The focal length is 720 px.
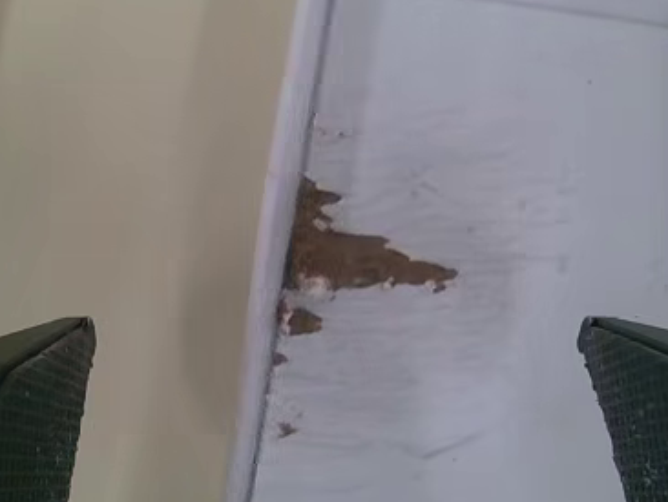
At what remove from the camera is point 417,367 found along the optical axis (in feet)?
0.477

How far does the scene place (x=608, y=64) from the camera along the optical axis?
15.7 centimetres

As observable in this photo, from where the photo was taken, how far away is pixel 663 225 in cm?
15.3

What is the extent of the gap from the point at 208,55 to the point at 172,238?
0.040 metres

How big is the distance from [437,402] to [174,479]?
0.055 metres

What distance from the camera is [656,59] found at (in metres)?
0.158

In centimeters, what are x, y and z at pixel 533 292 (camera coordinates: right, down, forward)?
(4.0, 0.9, 14.9)

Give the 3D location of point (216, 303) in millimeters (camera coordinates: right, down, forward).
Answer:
(-24, 11, 146)

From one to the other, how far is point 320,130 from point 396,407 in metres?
0.059

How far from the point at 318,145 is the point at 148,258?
4.2 centimetres

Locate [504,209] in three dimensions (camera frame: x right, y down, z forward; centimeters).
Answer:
(3.5, -0.8, 15.1)

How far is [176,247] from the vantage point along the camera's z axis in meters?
0.147

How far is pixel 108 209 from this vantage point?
5.81 inches

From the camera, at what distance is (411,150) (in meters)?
0.152

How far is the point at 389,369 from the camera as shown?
145mm

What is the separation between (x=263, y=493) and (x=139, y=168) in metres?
0.071

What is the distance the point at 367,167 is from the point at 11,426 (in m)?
0.097

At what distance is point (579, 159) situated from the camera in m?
0.154
